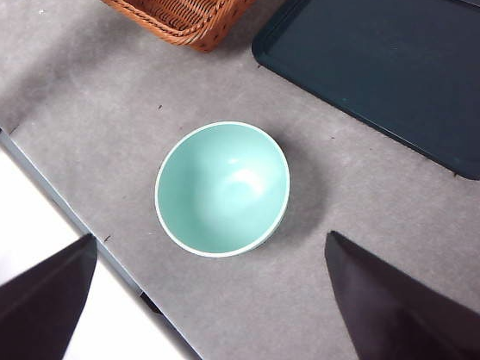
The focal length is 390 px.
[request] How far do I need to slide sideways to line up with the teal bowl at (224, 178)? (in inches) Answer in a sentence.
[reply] The side offset from the fingertips to the teal bowl at (224, 178) works out to 0.5 in right.
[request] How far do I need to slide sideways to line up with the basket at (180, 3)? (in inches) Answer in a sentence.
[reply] The side offset from the fingertips to the basket at (180, 3) works out to 1.5 in left.
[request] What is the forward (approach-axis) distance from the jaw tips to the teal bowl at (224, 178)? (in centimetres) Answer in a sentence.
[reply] Moving straight along its axis, the tool tip reaches the level of the teal bowl at (224, 178) after 24.3 cm.
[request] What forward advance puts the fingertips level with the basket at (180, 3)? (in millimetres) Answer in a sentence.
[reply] The forward distance from the fingertips along the gripper's pointing direction to the basket at (180, 3) is 427 mm.
